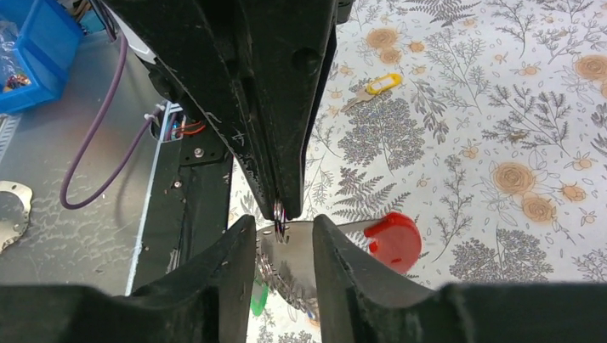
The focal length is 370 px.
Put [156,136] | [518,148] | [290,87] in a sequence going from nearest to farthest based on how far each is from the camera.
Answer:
[290,87] → [518,148] → [156,136]

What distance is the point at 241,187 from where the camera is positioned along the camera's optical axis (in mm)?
488

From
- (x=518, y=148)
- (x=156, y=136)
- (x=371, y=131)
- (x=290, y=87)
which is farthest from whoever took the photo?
(x=156, y=136)

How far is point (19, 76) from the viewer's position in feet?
2.219

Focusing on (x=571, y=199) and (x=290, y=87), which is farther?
(x=571, y=199)

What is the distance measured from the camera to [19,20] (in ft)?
2.343

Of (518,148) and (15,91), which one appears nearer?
(518,148)

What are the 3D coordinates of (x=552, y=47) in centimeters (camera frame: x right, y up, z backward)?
(31.6, 15.8, -48.2)

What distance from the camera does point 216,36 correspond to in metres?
0.089

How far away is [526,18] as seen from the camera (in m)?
0.516

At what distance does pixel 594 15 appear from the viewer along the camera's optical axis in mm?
492

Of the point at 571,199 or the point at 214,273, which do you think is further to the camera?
the point at 571,199

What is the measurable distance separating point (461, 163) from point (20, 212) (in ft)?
2.135

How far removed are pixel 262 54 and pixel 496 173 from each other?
39.6 centimetres

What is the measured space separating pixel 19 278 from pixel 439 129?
1.999 feet

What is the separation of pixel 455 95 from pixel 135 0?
47.1cm

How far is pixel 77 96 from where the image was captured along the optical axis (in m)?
0.677

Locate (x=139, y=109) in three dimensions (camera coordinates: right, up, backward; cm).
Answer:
(-28.0, 10.5, -61.4)

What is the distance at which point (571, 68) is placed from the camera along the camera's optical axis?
46.1cm

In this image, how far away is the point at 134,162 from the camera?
0.556m

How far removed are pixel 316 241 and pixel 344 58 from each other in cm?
47.5

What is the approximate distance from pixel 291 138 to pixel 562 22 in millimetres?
542

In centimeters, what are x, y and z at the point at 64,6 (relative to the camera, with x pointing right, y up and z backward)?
(-51.1, 35.3, -75.7)
